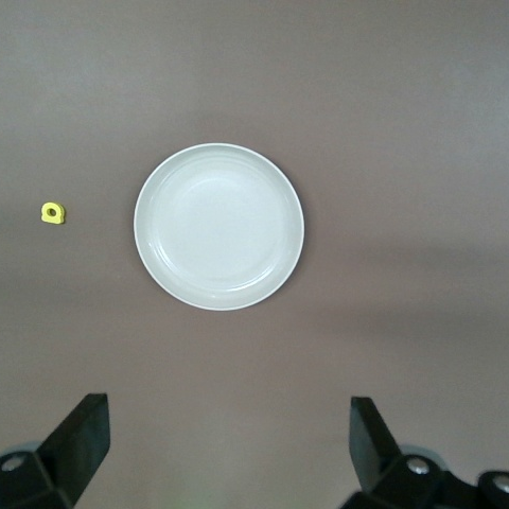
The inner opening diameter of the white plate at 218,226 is 18.9 cm.
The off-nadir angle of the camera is 14 deg.
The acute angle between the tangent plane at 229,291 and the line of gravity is 66 deg.
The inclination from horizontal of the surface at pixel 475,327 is 0 deg.
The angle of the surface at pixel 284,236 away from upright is 64 deg.
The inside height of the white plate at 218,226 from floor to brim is 1.9 cm.
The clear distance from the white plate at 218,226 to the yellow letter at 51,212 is 9.3 cm.
